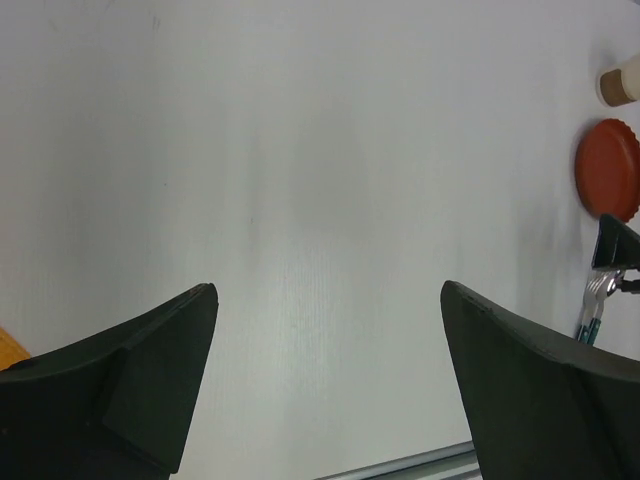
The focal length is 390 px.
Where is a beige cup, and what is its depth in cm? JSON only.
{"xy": [618, 82], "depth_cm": 60.9}
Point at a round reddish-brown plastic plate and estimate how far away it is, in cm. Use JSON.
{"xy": [607, 157], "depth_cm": 64.1}
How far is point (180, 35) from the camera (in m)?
0.355
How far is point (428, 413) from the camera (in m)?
0.477
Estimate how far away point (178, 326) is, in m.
0.113
